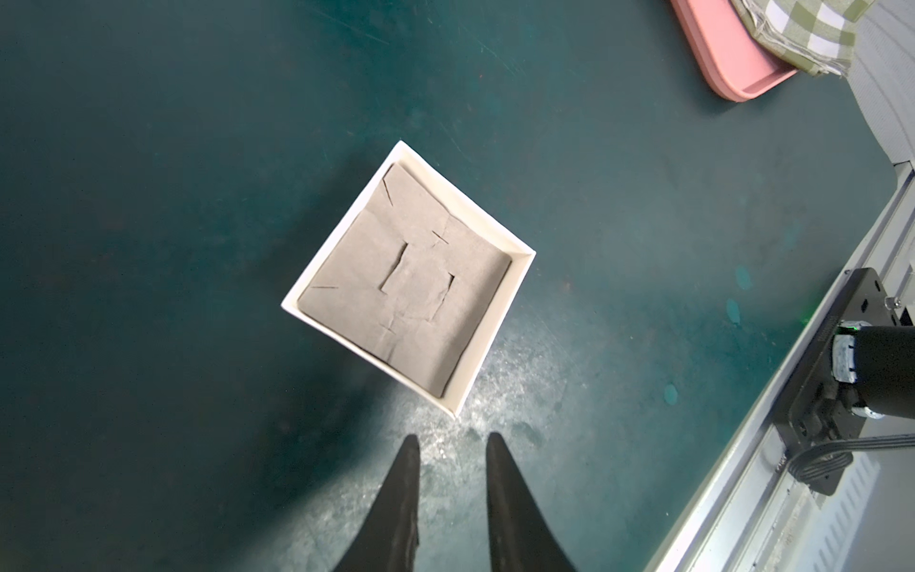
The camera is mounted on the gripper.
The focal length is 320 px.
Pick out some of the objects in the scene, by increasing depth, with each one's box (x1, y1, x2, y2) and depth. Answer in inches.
1. white square box: [281, 141, 536, 418]; 5.1 in
2. pink plastic tray: [672, 0, 797, 102]; 10.5 in

